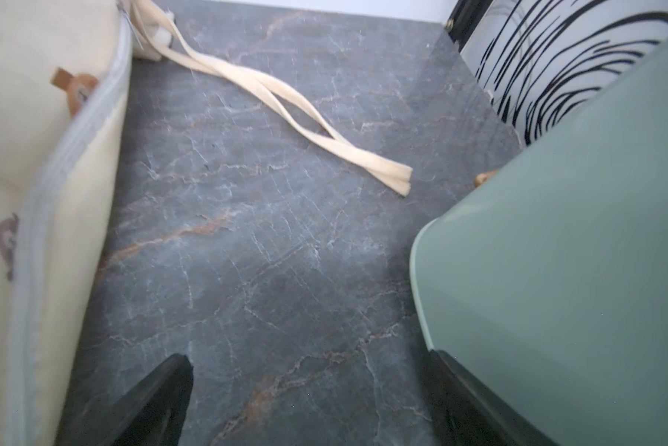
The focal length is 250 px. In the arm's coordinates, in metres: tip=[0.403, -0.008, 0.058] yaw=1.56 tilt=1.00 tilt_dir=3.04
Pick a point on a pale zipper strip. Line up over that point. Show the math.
Pale zipper strip: pixel (55, 186)
Spot straight below the gripper: (298, 369)
Offset right in the image ≈ -0.125 m
Offset up in the image ≈ 0.069 m
Image right, in the arm's axes = (cos(yaw), sin(yaw)) = (cos(1.56), sin(1.56)) = (0.011, 1.000)
Image up, in the arm's axes = (-sin(yaw), cos(yaw)) = (-1.000, 0.011)
Move = offset right × image right + offset up × image up = -0.125 × (0.011, 1.000) + 0.069 × (-1.000, 0.011) = (-0.070, -0.124) m
Target = tip + move = (0.403, -0.008) + (-0.070, -0.124) = (0.333, -0.132) m
Length of the move = √((-0.070)² + (-0.124)²) = 0.142 m
Lined up already (within 0.02 m)? 0.142 ≥ 0.02, so no
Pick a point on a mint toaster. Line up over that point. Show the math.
Mint toaster: pixel (556, 270)
Spot straight below the gripper: (298, 369)
Offset right in the image ≈ 0.071 m
Offset up in the image ≈ 0.024 m
Image right, in the arm's axes = (cos(yaw), sin(yaw)) = (cos(1.56), sin(1.56)) = (0.011, 1.000)
Image up, in the arm's axes = (-sin(yaw), cos(yaw)) = (-1.000, 0.011)
Move = offset right × image right + offset up × image up = 0.071 × (0.011, 1.000) + 0.024 × (-1.000, 0.011) = (-0.023, 0.071) m
Target = tip + move = (0.403, -0.008) + (-0.023, 0.071) = (0.380, 0.063) m
Length of the move = √((-0.023)² + 0.071²) = 0.075 m
Lined up already (within 0.02 m)? 0.075 ≥ 0.02, so no
